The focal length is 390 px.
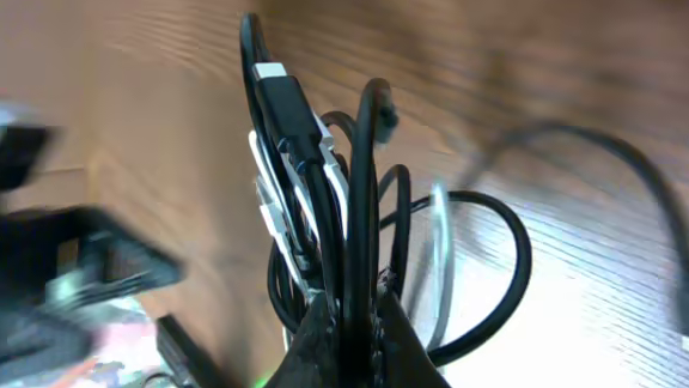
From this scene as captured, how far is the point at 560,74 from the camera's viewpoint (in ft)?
0.640

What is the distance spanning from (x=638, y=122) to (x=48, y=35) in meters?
0.859

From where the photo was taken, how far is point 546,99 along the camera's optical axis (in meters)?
0.201

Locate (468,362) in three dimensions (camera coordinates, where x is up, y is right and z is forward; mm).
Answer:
(-112, 82, 258)

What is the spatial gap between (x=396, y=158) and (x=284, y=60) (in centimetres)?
14.7

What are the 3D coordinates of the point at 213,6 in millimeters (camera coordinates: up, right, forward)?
(200, -140, 409)

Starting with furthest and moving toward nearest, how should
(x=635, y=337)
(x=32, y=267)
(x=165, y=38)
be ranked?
1. (x=165, y=38)
2. (x=32, y=267)
3. (x=635, y=337)

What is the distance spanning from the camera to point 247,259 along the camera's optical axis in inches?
17.13

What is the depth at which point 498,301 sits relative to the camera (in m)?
0.237

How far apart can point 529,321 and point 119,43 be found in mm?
687

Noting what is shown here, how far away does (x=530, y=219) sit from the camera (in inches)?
8.52

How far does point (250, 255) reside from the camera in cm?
43.0

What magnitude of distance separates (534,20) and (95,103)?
31.62 inches

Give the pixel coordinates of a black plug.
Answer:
(286, 108)

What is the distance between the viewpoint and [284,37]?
0.338 meters

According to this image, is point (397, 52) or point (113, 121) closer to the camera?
point (397, 52)

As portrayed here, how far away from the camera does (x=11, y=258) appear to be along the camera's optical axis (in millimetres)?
216

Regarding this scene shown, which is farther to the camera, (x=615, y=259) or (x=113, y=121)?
(x=113, y=121)
